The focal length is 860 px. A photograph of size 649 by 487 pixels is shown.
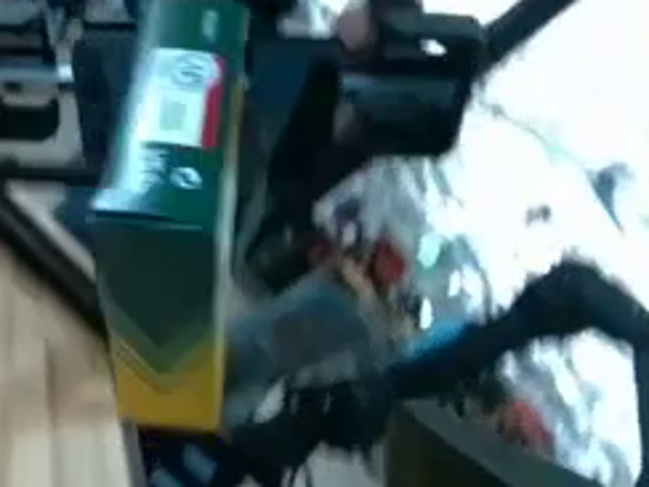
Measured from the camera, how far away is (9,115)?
0.333 m

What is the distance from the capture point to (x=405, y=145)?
338 millimetres

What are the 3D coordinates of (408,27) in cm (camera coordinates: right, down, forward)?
(2.8, -7.7, 32.7)

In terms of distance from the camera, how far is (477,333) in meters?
0.960

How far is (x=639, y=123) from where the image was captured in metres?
4.106

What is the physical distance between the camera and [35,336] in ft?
2.136

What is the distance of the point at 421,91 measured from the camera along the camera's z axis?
331mm

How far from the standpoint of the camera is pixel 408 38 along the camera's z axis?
32.7cm

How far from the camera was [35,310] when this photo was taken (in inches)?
27.16

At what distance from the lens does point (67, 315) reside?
0.754 m
